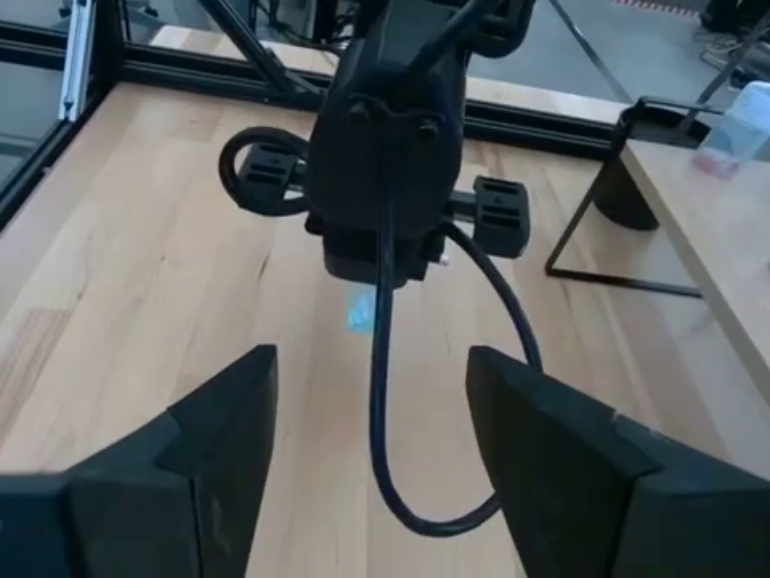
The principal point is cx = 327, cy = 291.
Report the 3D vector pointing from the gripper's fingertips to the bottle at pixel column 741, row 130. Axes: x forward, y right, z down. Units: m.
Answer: 0.267, 0.294, -0.131
